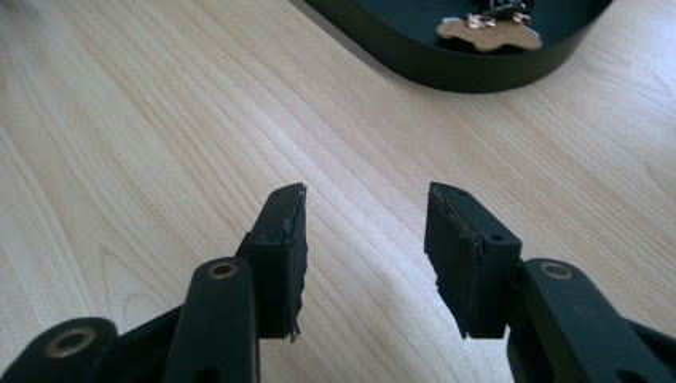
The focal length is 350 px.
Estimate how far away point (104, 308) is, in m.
0.16
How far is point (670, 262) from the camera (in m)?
0.16
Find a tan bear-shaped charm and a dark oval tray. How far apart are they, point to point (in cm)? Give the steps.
Tan bear-shaped charm: pixel (507, 32), depth ~ 19.8 cm
Dark oval tray: pixel (432, 58), depth ~ 18.1 cm
Difference in the image plane ~ 5.3 cm
Depth difference = 19.8 - 18.1 = 1.7 cm
Straight-line distance = sqrt(difference in the image plane**2 + depth difference**2) = sqrt(5.3**2 + 1.7**2) = 5.6 cm
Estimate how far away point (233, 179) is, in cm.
18.5
